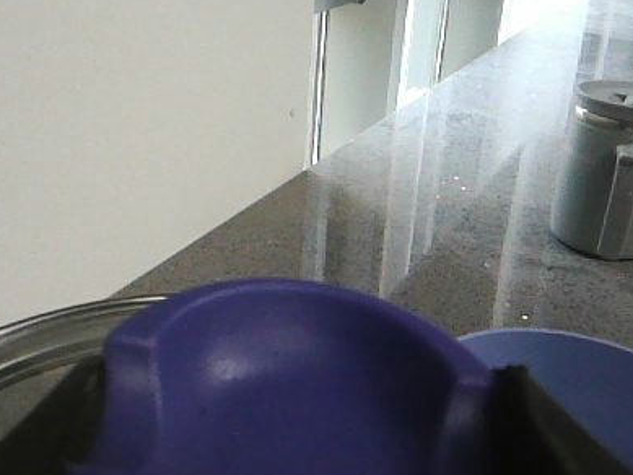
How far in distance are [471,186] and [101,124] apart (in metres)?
0.395

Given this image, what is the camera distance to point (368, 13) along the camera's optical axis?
1.555 meters

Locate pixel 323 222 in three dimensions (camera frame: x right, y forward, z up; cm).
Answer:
(0.5, 66.6, 1.3)

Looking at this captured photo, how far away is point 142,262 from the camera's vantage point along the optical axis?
557 millimetres

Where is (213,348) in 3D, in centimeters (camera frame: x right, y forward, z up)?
(-1.5, 11.8, -1.6)

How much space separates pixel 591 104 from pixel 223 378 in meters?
0.560

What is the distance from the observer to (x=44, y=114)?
1.425 ft

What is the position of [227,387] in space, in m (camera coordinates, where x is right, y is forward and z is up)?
(-0.013, 0.116, -0.021)

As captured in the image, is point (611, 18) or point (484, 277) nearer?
point (484, 277)

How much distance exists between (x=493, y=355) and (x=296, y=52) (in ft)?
1.200

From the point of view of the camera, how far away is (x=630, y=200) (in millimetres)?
608

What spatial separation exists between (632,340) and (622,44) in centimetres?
102.8

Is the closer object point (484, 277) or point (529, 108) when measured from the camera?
point (484, 277)

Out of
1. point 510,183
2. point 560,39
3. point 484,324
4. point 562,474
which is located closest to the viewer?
point 562,474

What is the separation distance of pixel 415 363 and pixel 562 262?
1.787ft

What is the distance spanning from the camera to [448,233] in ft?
2.190

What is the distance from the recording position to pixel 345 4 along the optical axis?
1497 mm

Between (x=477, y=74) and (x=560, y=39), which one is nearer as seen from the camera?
(x=477, y=74)

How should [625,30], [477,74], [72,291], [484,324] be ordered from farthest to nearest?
[625,30] > [477,74] > [484,324] > [72,291]

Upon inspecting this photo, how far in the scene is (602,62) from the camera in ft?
4.172

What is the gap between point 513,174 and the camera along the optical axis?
79.9 cm

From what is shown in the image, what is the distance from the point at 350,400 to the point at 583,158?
1.797ft

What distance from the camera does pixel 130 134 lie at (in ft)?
1.663
